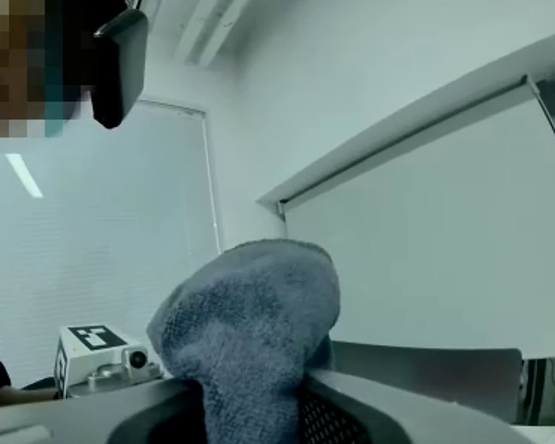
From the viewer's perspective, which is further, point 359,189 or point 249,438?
point 359,189

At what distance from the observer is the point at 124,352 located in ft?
0.591

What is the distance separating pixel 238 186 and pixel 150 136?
509 mm

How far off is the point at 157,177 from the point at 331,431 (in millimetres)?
1113

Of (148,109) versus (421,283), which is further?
(148,109)

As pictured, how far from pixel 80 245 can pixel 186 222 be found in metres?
0.457

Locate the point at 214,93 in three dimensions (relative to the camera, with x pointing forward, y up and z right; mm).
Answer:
(1304, 799, -375)

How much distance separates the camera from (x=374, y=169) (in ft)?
2.842

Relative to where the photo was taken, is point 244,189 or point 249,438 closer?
point 249,438

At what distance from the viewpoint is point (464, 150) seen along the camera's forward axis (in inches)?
24.36

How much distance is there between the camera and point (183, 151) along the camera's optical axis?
1.083 metres

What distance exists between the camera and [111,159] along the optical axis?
877 millimetres

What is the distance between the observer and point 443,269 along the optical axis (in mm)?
645

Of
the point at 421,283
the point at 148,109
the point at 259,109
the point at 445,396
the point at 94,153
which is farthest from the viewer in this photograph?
the point at 259,109

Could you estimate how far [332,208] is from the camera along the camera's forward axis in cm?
101.3

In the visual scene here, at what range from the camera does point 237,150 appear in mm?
1259

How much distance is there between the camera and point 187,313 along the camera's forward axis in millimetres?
86

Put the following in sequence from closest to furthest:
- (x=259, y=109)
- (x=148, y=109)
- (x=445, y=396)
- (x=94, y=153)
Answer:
(x=445, y=396) → (x=94, y=153) → (x=148, y=109) → (x=259, y=109)

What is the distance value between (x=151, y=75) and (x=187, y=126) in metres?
0.410

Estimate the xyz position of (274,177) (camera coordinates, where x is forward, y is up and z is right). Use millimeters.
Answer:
(1121, 222, -14)

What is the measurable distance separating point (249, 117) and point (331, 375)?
1.437m

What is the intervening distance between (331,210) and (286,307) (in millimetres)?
963

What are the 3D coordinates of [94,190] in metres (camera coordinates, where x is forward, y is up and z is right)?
(0.801, 0.156, -0.760)
